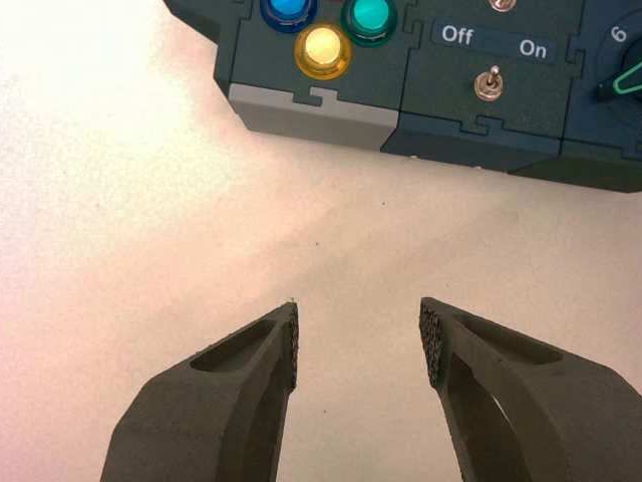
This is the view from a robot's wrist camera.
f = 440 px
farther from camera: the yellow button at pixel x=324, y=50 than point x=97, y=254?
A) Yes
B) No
B
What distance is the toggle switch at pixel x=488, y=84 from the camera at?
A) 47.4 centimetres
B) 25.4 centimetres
B
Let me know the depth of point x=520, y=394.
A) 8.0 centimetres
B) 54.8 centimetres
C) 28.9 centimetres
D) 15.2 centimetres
A
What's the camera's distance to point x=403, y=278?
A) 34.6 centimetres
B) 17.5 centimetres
A
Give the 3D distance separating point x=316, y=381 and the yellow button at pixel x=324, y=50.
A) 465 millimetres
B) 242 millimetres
B
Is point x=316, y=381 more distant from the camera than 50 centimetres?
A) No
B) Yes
A
